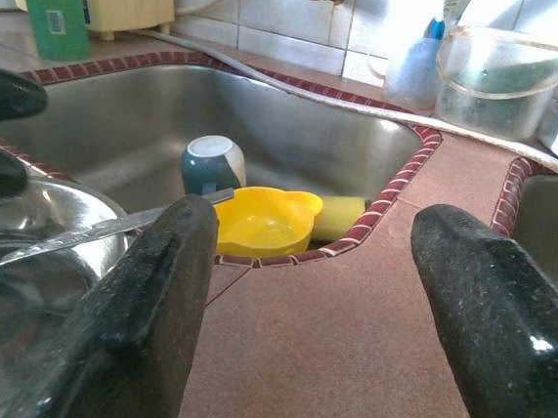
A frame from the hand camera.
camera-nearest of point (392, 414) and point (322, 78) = Point (392, 414).
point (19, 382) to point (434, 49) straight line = 17.6in.
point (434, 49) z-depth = 16.4in.
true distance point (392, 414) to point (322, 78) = 18.4in.
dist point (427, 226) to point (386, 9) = 18.9in.
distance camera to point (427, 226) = 3.8in.
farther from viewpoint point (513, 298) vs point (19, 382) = Point (19, 382).
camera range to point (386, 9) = 19.2in.
